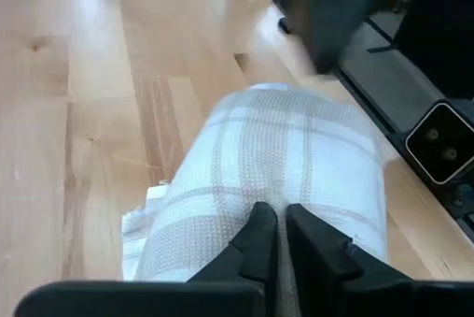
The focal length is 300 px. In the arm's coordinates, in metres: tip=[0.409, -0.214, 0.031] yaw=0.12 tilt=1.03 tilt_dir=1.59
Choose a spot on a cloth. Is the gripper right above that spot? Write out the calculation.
Cloth: pixel (284, 151)
Going straight down, the gripper lands at: (261, 264)
Gap right in the image ~ 0.000 m
Gap up in the image ~ 0.027 m
Image right, in the arm's axes = (cos(yaw), sin(yaw)) = (cos(0.12), sin(0.12)) = (0.993, 0.120)
Image up, in the arm's axes = (-sin(yaw), cos(yaw)) = (-0.120, 0.993)
Move = gap right * image right + gap up * image up = 0.000 * (0.993, 0.120) + 0.027 * (-0.120, 0.993) = (-0.003, 0.027) m
New position = tip + move = (0.409, -0.214) + (-0.003, 0.027) = (0.406, -0.187) m
Length of the move = sqrt((-0.003)**2 + 0.027**2) = 0.027 m
Lined up (within 0.02 m)? 0.027 >= 0.02, so no
